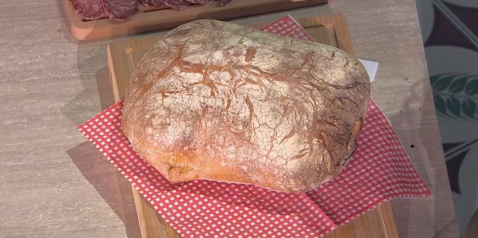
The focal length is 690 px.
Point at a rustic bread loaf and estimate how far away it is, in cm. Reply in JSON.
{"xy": [244, 107], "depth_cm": 94.8}
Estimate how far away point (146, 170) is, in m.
1.03
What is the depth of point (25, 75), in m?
1.14
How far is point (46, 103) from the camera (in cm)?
113.7
